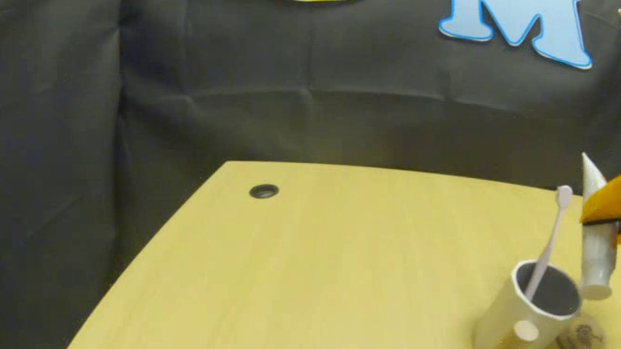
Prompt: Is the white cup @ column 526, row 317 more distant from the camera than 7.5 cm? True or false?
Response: true

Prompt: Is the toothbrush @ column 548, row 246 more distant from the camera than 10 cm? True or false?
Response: true

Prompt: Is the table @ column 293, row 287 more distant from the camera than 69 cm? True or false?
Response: false

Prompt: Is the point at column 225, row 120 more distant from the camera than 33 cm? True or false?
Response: true

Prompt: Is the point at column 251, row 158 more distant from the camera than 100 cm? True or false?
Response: false

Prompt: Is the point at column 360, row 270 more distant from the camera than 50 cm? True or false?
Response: false

